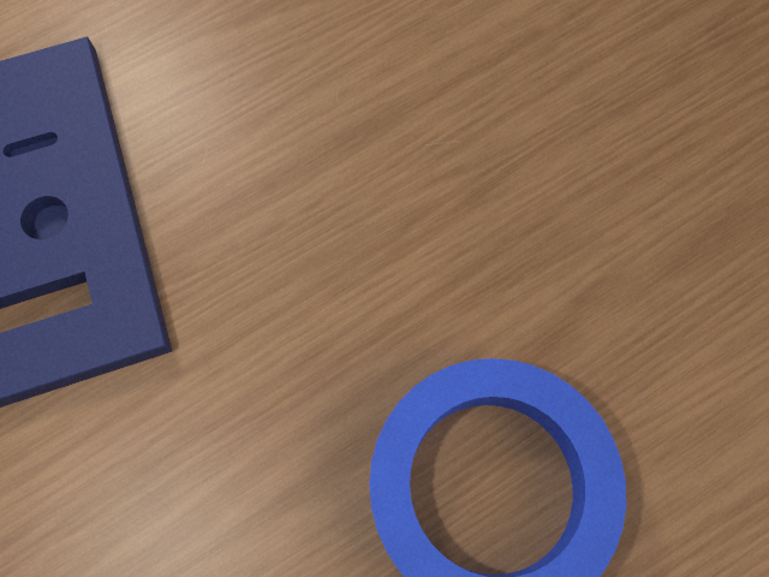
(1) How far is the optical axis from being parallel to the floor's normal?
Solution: 18°
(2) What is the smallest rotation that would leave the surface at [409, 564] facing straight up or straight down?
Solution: 0°
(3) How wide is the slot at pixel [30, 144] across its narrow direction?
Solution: 0.8cm
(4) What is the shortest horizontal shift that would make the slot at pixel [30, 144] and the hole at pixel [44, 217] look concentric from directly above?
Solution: 4.4cm
